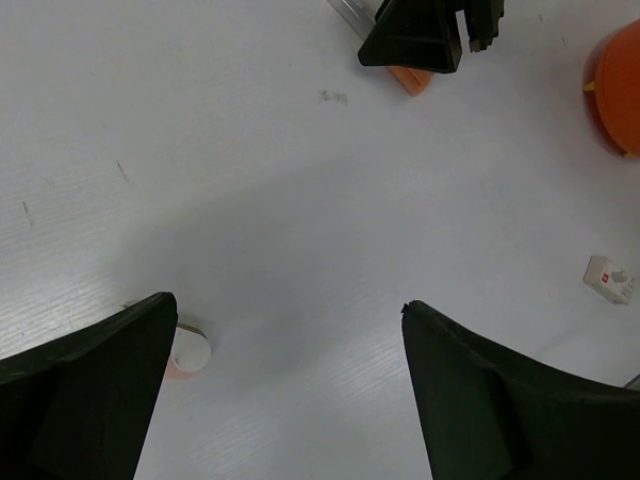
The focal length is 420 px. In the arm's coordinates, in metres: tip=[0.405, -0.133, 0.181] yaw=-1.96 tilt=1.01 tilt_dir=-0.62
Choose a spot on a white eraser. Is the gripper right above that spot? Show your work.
White eraser: at (605, 276)
Where the gripper would land: (217, 299)
Gap right in the picture ≈ 0.390 m
Gap up in the picture ≈ 0.026 m
Picture right, in the arm's axes = (cos(yaw), sin(yaw)) = (cos(-1.96), sin(-1.96)) = (-0.379, -0.925)
Picture up, in the arm's axes = (-sin(yaw), cos(yaw)) = (0.925, -0.379)
Move = gap right × picture right + gap up × picture up = 0.390 × (-0.379, -0.925) + 0.026 × (0.925, -0.379) = (-0.124, -0.371) m
Goal = tip + move = (0.405, -0.133) + (-0.124, -0.371) = (0.281, -0.504) m
Length of the move = √((-0.124)² + (-0.371)²) = 0.391 m
Lined up (within 0.02 m)? 0.391 ≥ 0.02, so no
